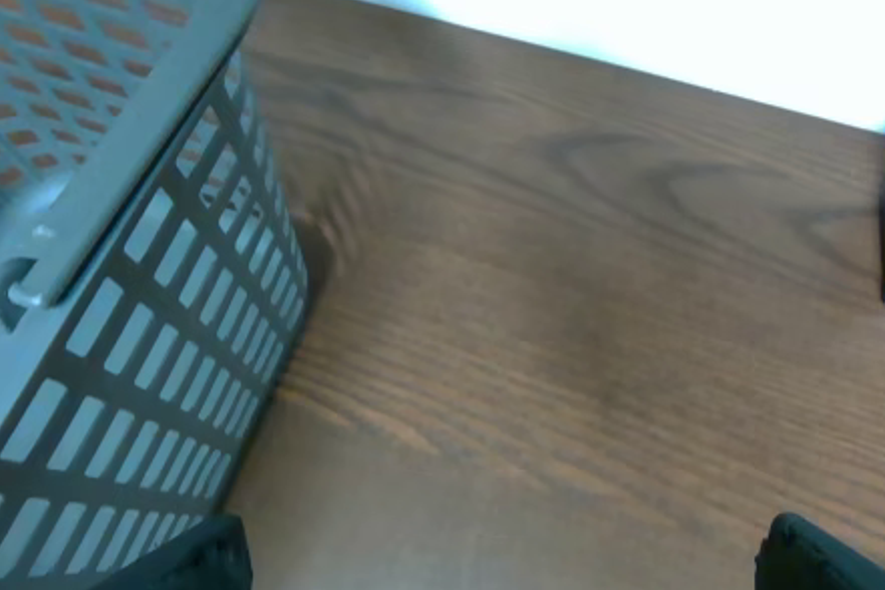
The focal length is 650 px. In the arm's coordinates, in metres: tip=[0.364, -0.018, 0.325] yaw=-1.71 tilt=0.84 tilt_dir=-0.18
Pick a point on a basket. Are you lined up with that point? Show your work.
Basket: at (81, 269)
Spot straight below the gripper: (477, 574)
Offset right in the picture ≈ -0.111 m
Offset up in the picture ≈ 0.073 m
Picture right, in the arm's axes = (cos(yaw), sin(yaw)) = (cos(-1.71), sin(-1.71)) = (-0.139, -0.990)
Picture up, in the arm's axes = (-sin(yaw), cos(yaw)) = (0.990, -0.139)
Move = offset right * picture right + offset up * picture up = -0.111 * (-0.139, -0.990) + 0.073 * (0.990, -0.139) = (0.088, 0.100) m
Target = tip + move = (0.364, -0.018) + (0.088, 0.100) = (0.452, 0.082) m
Distance to move = sqrt(0.088^2 + 0.100^2) = 0.133 m
Lined up (within 0.02 m)? 0.133 >= 0.02, so no
